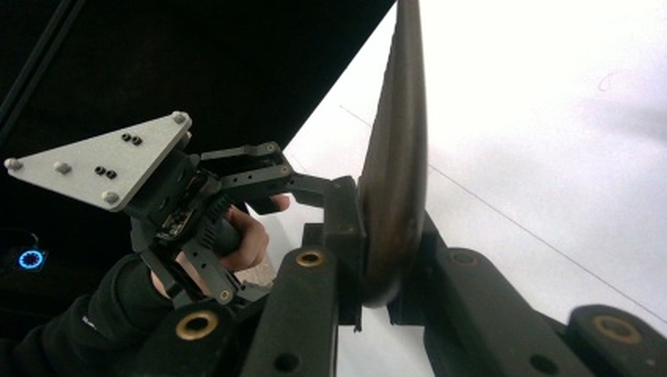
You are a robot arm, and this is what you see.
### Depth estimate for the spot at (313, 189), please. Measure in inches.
About 8.0 in.

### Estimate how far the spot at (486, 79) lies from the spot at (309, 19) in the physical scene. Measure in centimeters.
About 86.6 cm.

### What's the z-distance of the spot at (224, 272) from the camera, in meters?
About 0.193 m.

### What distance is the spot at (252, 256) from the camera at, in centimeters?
About 26.2 cm.

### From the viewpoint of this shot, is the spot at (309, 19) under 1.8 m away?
Yes.

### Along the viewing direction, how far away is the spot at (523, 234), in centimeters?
About 22.4 cm.

